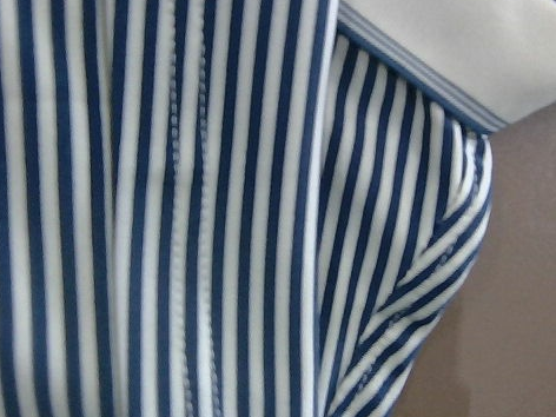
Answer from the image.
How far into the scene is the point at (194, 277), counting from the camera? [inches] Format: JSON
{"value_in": 5.1}
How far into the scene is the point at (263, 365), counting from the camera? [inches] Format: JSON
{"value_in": 5.3}
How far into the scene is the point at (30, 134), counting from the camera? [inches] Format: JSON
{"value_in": 4.8}
